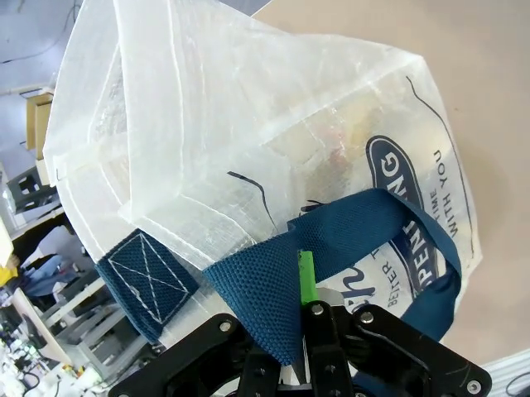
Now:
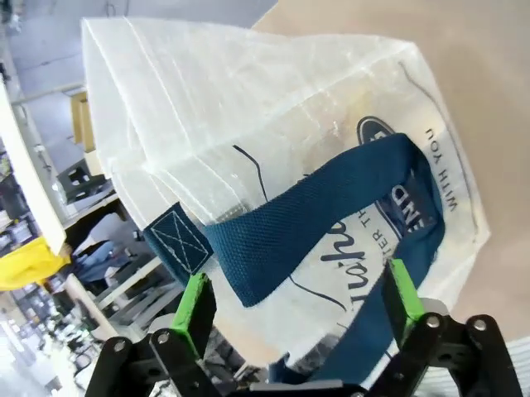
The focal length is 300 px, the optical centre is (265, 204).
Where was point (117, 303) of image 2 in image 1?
[64, 320]
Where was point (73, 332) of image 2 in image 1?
[20, 347]
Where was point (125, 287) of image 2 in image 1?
[73, 304]
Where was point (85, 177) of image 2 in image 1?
[35, 186]
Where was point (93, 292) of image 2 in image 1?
[40, 308]
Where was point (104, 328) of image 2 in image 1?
[52, 347]
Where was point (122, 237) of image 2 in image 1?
[71, 252]
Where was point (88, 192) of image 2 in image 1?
[37, 202]
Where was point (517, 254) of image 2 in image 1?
[508, 277]
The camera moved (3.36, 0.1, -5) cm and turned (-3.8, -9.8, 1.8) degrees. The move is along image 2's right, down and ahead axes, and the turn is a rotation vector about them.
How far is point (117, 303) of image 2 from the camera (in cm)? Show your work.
In image 1: (64, 320)
Lens distortion: too large to triangulate
Depth by eye ≈ 195.4 cm
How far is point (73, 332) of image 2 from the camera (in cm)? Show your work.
In image 1: (20, 347)
Lens distortion: too large to triangulate
Depth by eye ≈ 208.7 cm
